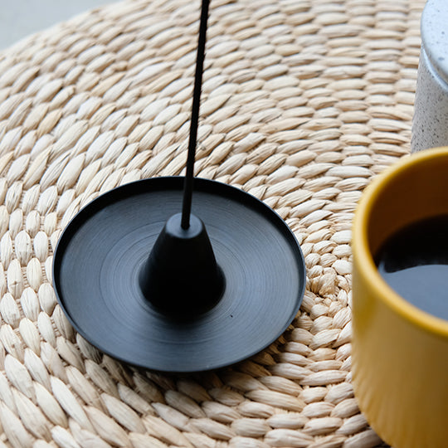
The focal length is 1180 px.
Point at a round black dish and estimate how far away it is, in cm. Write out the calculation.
Location: (125, 251)
Edge pixels: (53, 269), (304, 281)
Size in the image = sqrt((304 - 53)^2 + (281 - 269)^2) = 251 px
Actual size: about 11.4 cm
Depth = focal length * actual size / size in the image = 1180 * 11.4 / 251 = 53.6 cm
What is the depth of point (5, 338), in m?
0.529
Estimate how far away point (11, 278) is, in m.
0.549
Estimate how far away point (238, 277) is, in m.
0.539
